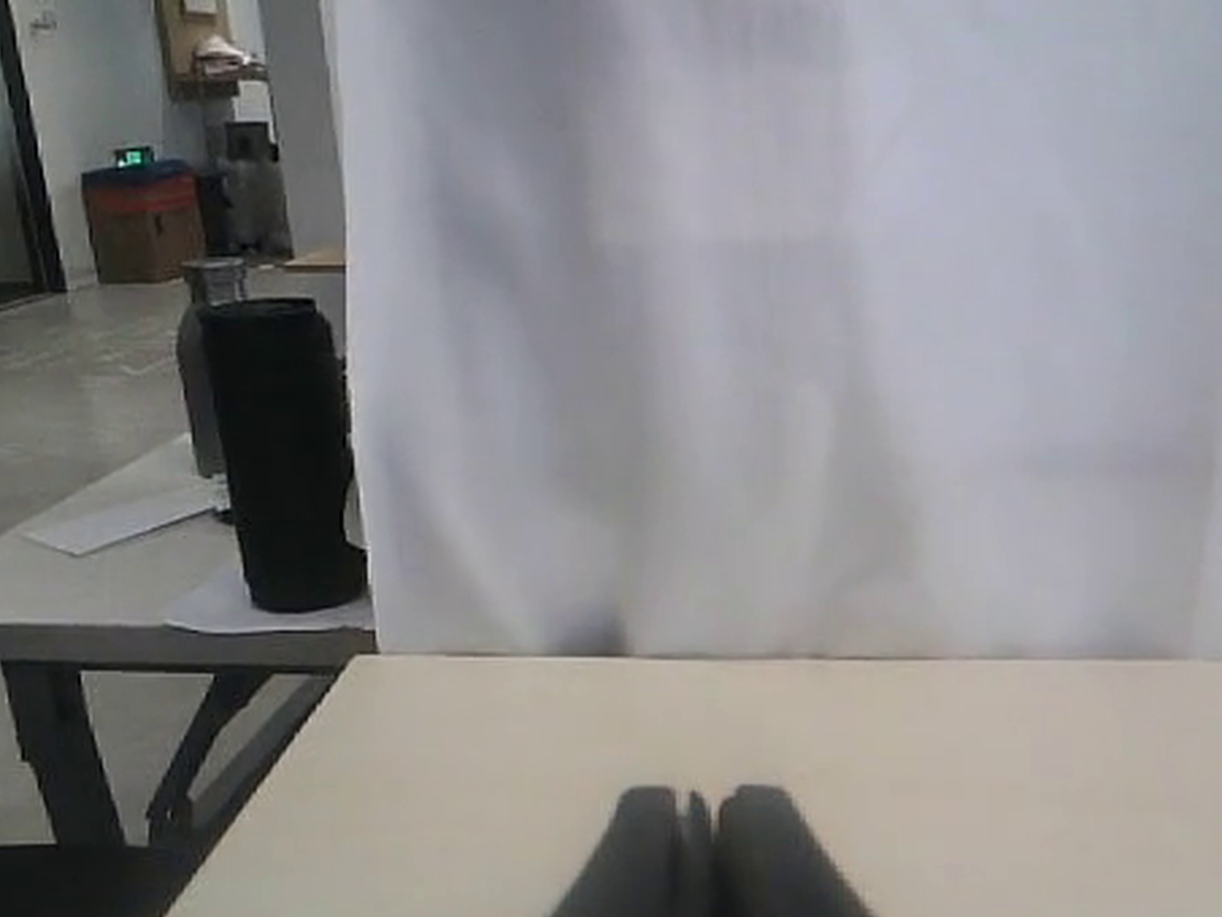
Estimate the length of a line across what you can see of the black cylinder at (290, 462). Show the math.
Physical size ≈ 17.8 cm
Edges: (262, 301), (316, 608)
Size in the image = sqrt((316 - 262)^2 + (608 - 301)^2) = 312 px
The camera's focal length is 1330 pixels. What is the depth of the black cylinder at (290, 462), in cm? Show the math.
Depth = focal length * physical size / size in the image = 1330 * 17.8 / 312 = 75.9 cm
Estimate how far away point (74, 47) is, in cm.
444.8
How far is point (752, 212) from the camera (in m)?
0.589
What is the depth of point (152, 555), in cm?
88.8
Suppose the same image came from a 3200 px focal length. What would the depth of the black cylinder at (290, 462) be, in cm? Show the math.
Depth = focal length * physical size / size in the image = 3200 * 17.8 / 312 = 182.6 cm
